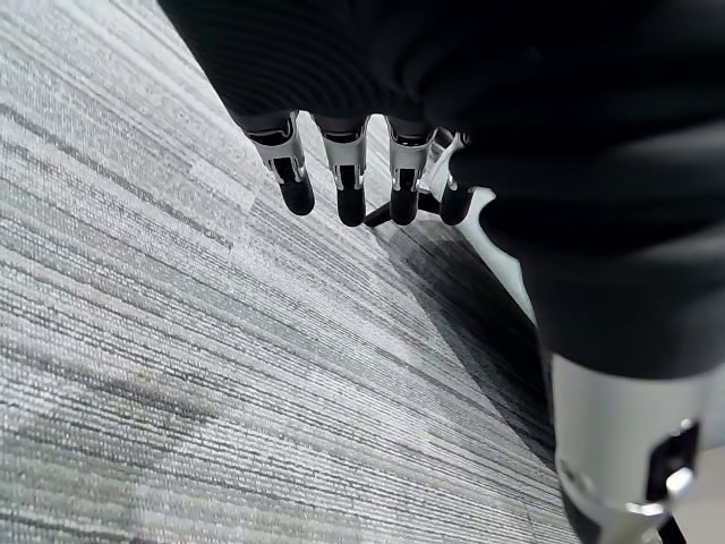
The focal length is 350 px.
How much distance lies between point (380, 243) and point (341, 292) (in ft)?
0.687

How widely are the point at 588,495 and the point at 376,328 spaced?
471 millimetres

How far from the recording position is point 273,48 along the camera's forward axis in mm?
71

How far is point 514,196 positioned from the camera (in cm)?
6.3

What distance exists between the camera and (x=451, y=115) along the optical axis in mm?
63

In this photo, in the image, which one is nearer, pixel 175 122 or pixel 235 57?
pixel 235 57

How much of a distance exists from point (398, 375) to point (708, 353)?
480 mm

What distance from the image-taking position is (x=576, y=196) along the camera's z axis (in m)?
0.054

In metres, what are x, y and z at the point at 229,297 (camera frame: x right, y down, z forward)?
(-0.150, 0.005, 0.377)

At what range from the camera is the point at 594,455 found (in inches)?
2.92

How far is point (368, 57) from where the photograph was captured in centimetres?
6.5

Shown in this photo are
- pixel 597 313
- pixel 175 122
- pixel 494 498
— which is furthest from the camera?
pixel 494 498

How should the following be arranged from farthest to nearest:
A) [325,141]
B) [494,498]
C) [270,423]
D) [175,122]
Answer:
[494,498], [175,122], [270,423], [325,141]

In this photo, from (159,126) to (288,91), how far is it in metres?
0.440

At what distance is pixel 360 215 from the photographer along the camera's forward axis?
192 millimetres

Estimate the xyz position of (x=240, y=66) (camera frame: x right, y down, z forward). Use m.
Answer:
(-0.028, -0.049, 0.077)

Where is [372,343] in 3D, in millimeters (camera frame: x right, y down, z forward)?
(3, 76, 519)

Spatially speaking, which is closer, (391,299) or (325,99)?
(325,99)

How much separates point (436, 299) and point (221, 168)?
47.4 cm

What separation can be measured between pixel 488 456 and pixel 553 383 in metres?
0.599

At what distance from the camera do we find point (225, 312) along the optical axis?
0.364 meters

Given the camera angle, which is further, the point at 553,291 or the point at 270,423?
the point at 270,423

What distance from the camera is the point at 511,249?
0.222ft
